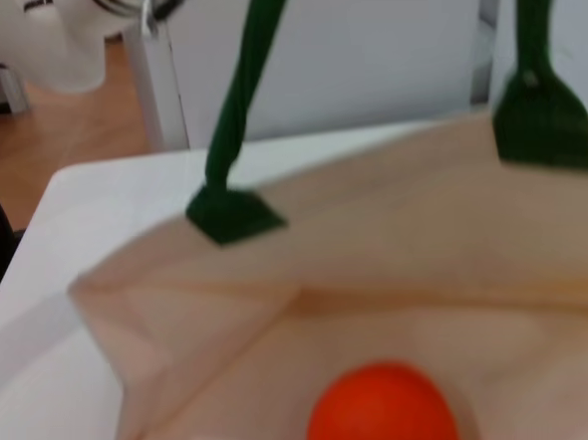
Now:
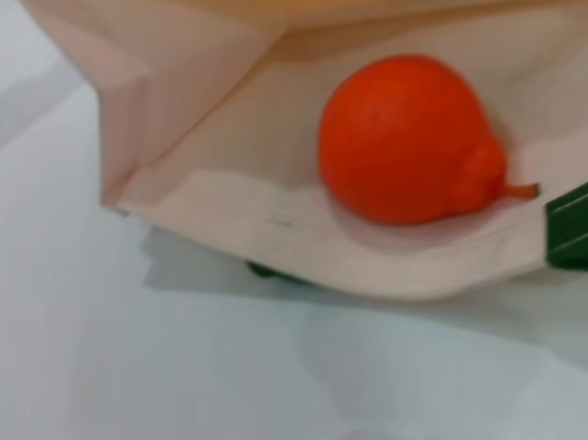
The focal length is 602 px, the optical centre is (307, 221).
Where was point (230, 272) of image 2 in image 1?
out of view
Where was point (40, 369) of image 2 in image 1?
out of view
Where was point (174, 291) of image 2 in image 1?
out of view
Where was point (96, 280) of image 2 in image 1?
out of view
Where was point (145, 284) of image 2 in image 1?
out of view
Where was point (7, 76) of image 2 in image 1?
[45, 294]
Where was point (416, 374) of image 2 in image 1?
out of view
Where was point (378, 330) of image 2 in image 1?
out of view
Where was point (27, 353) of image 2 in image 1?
out of view
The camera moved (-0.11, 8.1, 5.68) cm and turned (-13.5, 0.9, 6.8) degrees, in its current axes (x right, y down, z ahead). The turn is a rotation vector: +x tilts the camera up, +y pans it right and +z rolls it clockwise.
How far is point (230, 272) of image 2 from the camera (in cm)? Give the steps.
In image 1: out of view, so can't triangulate
Depth ≈ 30.8 cm
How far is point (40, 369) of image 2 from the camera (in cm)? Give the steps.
In image 1: out of view, so can't triangulate
Depth ≈ 28.8 cm
